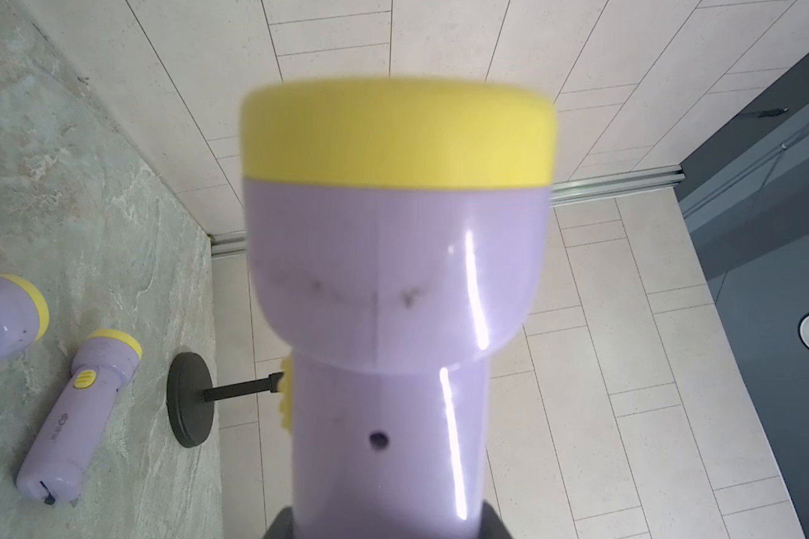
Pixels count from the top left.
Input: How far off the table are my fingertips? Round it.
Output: 9 inches
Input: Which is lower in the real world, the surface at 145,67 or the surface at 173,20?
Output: the surface at 145,67
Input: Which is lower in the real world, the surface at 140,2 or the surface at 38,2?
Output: the surface at 38,2
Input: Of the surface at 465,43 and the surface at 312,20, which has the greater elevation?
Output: the surface at 465,43
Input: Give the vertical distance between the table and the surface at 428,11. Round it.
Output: 14 inches
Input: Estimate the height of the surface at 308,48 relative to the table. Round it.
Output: 9 inches
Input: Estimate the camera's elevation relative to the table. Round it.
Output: 9 inches
